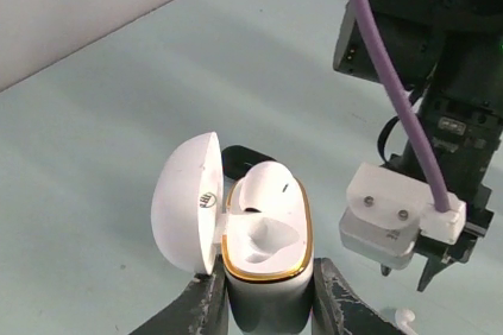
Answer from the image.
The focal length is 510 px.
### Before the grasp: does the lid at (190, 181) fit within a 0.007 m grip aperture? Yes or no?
No.

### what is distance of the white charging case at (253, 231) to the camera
Roughly 0.130 m.

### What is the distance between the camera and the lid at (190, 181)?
Roughly 0.129 m.

